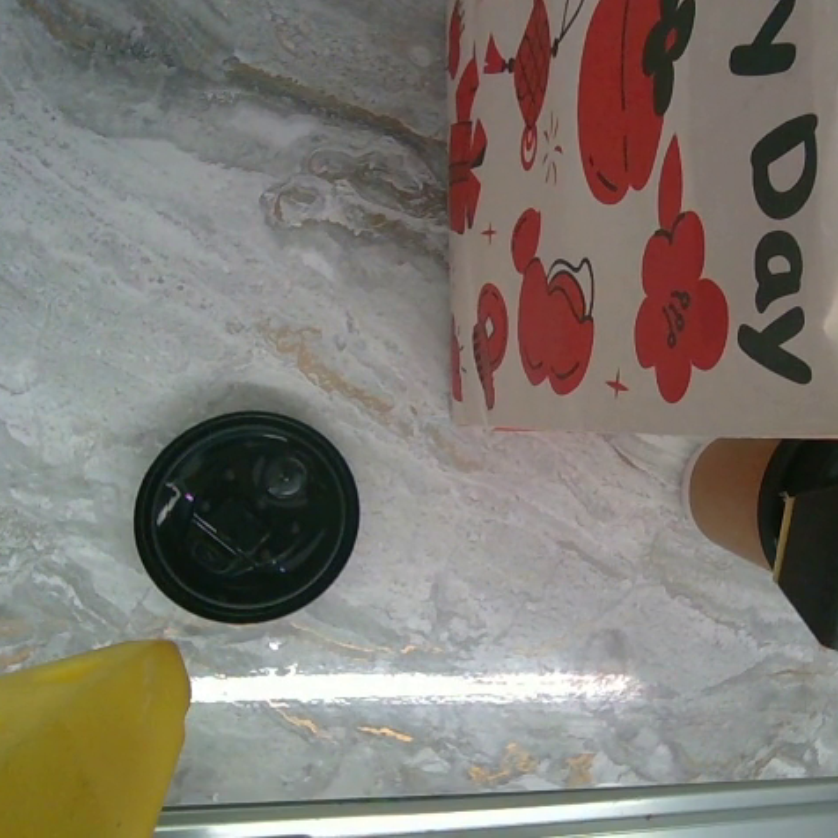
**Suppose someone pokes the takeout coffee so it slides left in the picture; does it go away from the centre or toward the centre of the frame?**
toward the centre

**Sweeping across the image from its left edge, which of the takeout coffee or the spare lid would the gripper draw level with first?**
the spare lid

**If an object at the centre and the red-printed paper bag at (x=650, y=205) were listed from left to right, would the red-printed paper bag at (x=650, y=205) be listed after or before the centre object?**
after

